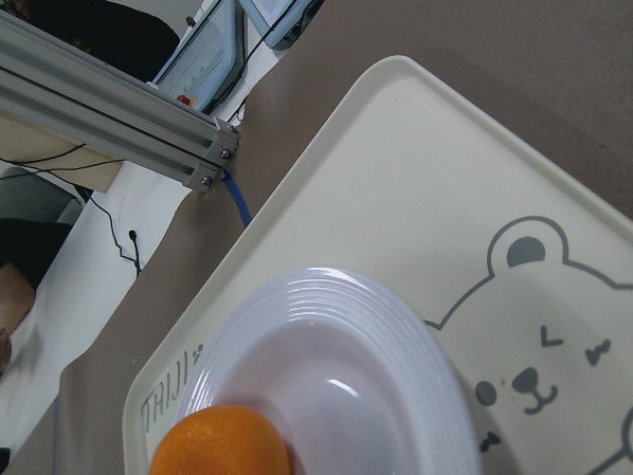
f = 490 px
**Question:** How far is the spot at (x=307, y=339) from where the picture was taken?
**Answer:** 10.8 inches.

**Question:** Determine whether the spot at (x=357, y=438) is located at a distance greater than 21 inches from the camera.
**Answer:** No.

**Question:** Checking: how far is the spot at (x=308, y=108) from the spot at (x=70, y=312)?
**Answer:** 33.6 inches.

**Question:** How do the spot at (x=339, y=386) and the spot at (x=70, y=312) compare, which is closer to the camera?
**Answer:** The spot at (x=339, y=386).

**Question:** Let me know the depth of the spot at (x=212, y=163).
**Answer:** 17.9 inches.

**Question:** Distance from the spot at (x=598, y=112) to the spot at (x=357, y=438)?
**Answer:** 7.5 inches.

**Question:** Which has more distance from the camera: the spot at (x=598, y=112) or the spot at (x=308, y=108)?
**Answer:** The spot at (x=308, y=108).

